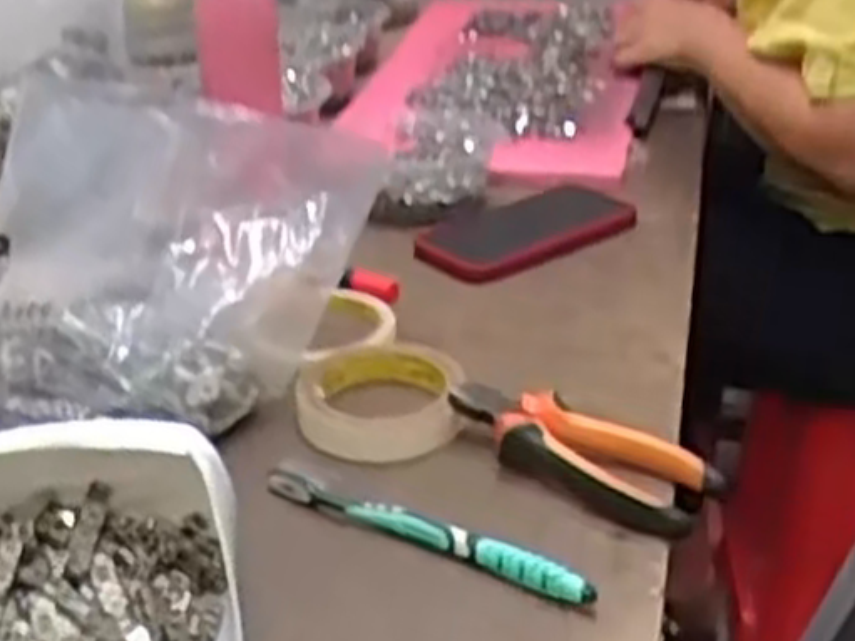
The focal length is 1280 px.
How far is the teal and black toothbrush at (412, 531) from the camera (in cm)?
63.3
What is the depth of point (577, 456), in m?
0.662
